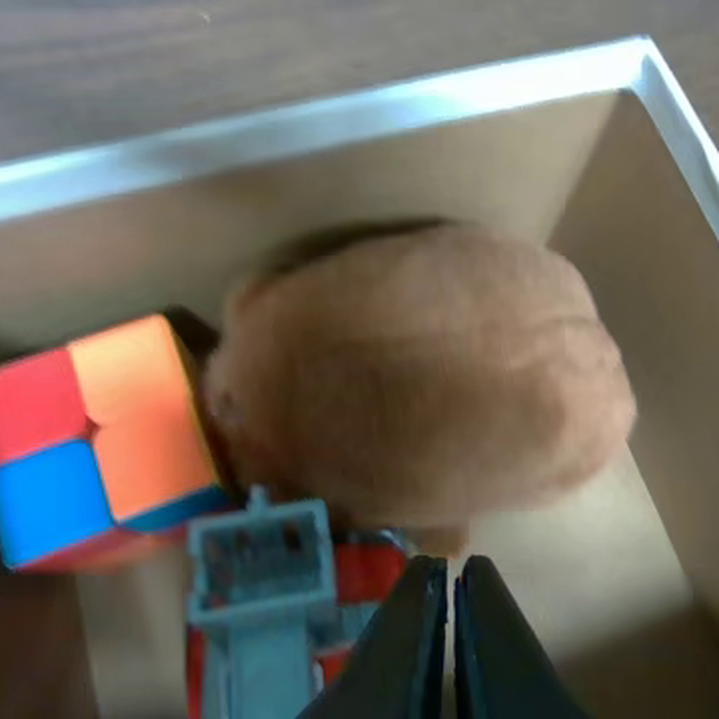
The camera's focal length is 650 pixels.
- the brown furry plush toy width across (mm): 96
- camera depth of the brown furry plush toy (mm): 134
